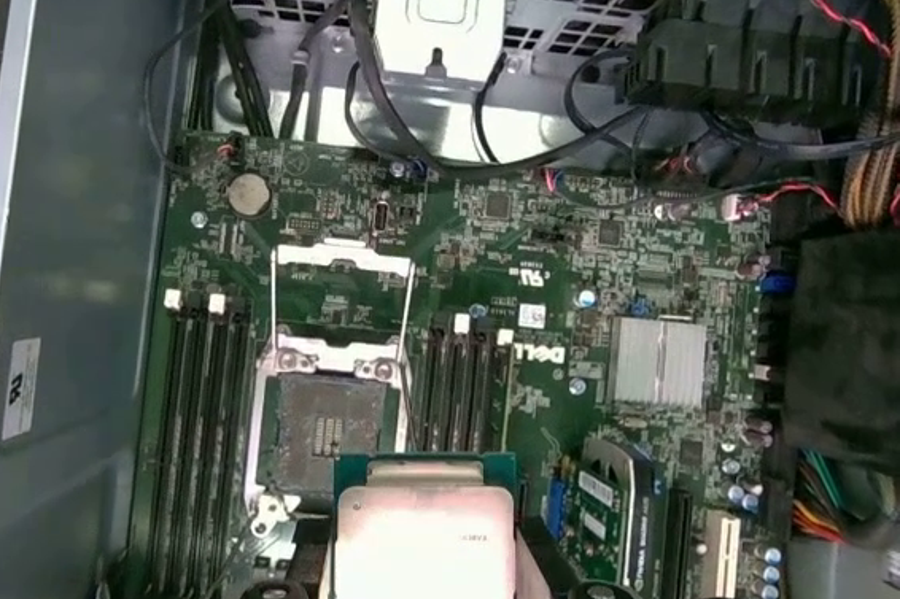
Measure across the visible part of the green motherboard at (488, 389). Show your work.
Real size: about 29.8 cm
Edge pixels: (148, 360), (745, 412)
Size in pixels = sqrt((745 - 148)^2 + (412 - 360)^2) = 599 px
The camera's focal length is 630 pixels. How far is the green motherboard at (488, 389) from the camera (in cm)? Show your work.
Distance = focal length * real size / size in pixels = 630 * 29.8 / 599 = 31.3 cm
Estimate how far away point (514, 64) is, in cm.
33.2
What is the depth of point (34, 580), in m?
0.218
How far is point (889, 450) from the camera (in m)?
0.236
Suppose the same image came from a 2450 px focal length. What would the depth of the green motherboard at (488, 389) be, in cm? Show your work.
Distance = focal length * real size / size in pixels = 2450 * 29.8 / 599 = 121.9 cm
